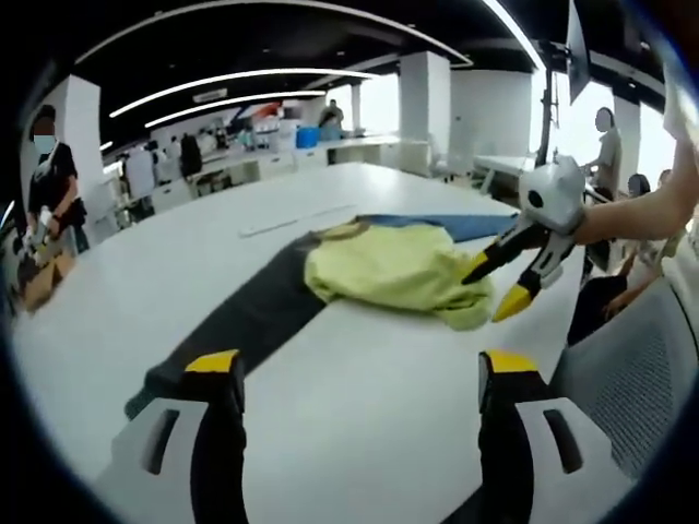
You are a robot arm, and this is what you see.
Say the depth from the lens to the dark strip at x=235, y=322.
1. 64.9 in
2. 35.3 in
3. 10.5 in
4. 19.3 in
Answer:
3.
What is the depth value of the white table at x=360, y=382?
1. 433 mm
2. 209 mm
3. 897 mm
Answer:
2.
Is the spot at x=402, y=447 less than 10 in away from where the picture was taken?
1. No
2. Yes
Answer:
2.
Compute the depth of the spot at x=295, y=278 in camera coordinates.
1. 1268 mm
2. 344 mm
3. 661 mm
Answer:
2.
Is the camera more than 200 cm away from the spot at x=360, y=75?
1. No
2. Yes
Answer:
2.
